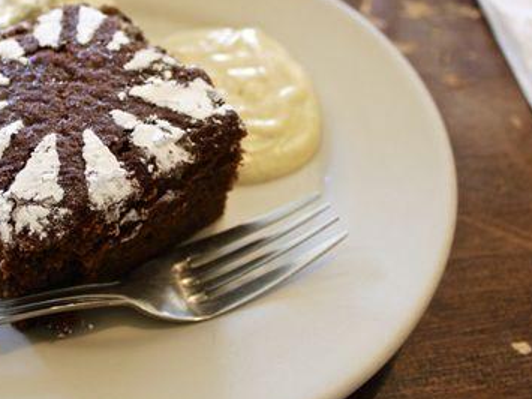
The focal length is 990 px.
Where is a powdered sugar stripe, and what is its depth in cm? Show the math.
Position in the image: (30, 194)
Edge pixels: (6, 242), (56, 138)
Apparent size = sqrt((56 - 6)^2 + (242 - 138)^2) = 115 px
Real size: about 2.8 cm
Depth = focal length * real size / apparent size = 990 * 2.8 / 115 = 24.1 cm
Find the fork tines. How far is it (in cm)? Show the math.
Position in the image: (260, 252)
Edge pixels: (185, 285), (337, 216)
Apparent size = sqrt((337 - 185)^2 + (285 - 216)^2) = 167 px
Real size: about 4.6 cm
Depth = focal length * real size / apparent size = 990 * 4.6 / 167 = 27.3 cm
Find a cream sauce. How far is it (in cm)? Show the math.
Position in the image: (258, 96)
Edge pixels: (210, 29), (304, 162)
Apparent size = sqrt((304 - 210)^2 + (162 - 29)^2) = 163 px
Real size: about 5.1 cm
Depth = focal length * real size / apparent size = 990 * 5.1 / 163 = 31.0 cm
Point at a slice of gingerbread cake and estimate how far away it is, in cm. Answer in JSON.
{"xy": [71, 149], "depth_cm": 25.6}
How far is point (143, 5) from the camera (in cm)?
34.6
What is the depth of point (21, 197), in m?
0.244
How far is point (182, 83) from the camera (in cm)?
27.3
